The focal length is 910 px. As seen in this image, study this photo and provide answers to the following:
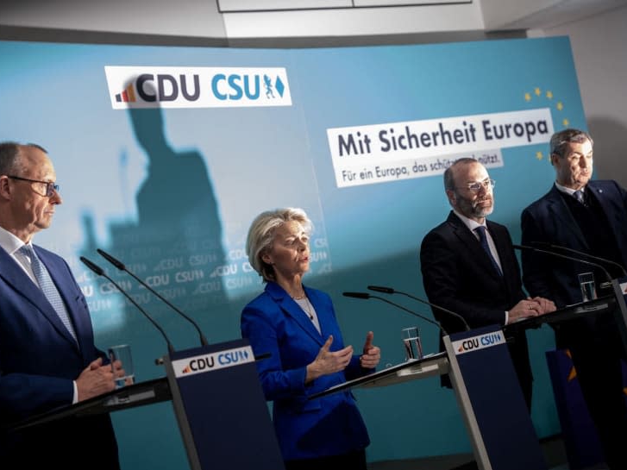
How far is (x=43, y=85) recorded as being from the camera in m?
4.96

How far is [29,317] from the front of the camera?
3353 mm

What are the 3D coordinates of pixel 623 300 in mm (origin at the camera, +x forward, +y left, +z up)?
(4088, -1380, -292)

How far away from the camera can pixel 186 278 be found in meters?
5.29

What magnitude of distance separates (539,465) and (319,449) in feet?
2.77

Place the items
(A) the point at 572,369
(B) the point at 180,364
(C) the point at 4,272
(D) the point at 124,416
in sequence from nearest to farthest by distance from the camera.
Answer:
(B) the point at 180,364 < (C) the point at 4,272 < (D) the point at 124,416 < (A) the point at 572,369

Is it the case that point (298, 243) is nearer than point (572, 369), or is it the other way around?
point (298, 243)

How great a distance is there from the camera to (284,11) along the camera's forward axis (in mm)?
6748

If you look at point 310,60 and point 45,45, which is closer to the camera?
point 45,45

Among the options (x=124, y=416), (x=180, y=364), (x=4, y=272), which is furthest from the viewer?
(x=124, y=416)

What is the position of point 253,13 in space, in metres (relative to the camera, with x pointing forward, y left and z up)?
(6.62, 0.44, 1.61)

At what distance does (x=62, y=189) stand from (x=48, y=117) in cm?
40

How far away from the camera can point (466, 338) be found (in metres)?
3.50

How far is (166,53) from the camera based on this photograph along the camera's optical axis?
553 centimetres

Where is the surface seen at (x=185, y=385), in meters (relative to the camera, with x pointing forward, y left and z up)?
(2.73, 0.38, -0.45)

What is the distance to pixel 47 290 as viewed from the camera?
3.51 meters

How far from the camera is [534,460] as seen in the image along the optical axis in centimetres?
349

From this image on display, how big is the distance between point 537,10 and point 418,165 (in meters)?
1.93

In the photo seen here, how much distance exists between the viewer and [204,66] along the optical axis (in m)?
5.66

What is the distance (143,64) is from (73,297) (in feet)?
7.25

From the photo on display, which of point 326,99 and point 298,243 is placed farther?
point 326,99

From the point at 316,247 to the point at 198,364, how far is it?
3154 mm

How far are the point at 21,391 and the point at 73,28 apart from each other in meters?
3.42
